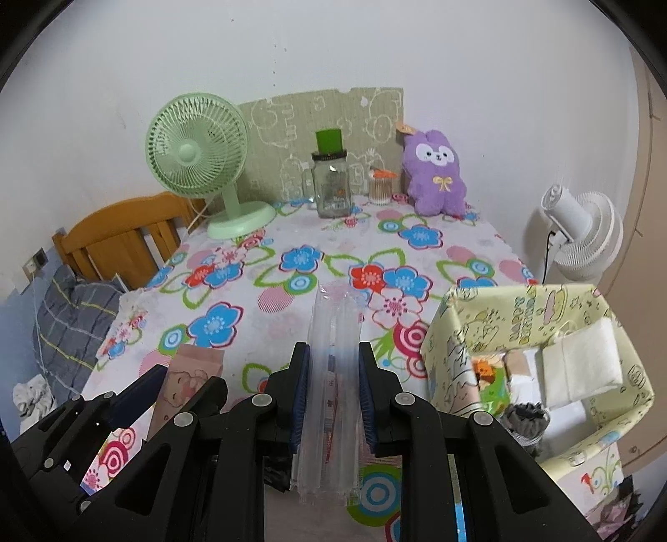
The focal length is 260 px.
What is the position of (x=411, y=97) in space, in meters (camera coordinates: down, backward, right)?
(-0.451, -0.472, 0.191)

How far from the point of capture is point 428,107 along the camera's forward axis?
0.483 metres

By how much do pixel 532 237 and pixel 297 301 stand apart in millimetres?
830

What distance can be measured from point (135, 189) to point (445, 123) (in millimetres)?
929

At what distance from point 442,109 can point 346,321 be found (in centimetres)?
63.7

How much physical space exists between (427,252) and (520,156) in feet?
1.667

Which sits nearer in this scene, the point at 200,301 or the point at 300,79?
the point at 200,301

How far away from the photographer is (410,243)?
0.433m

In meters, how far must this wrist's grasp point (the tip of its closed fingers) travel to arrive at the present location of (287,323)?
0.196

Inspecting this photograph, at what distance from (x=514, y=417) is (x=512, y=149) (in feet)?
2.349

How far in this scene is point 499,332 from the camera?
202 millimetres

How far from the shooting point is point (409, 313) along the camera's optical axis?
30.8 cm

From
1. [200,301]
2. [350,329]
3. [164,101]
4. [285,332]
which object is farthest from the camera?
[164,101]

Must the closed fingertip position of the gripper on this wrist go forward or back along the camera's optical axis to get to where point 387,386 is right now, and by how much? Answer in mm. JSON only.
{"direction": "back", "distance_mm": 42}

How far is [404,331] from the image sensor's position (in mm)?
288

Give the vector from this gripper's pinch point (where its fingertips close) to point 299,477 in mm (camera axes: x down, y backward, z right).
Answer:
(36, 52, -13)

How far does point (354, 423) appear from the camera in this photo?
0.093 metres

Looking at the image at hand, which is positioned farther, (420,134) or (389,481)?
(420,134)

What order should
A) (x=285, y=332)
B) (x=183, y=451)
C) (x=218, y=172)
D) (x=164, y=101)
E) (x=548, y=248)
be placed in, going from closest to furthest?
(x=183, y=451) < (x=285, y=332) < (x=218, y=172) < (x=164, y=101) < (x=548, y=248)

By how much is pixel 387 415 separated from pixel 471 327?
0.551 ft

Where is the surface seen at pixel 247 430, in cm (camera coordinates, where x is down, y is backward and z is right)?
(4.2, -6.4, -2.5)

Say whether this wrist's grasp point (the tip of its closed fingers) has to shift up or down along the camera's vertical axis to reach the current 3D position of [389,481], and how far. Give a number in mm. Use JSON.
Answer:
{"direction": "down", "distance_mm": 124}

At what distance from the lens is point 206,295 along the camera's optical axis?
37.9 cm

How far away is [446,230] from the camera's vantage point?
46.0cm

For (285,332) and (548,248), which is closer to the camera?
(285,332)

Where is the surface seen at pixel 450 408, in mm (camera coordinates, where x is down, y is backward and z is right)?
(82, -145, 79)
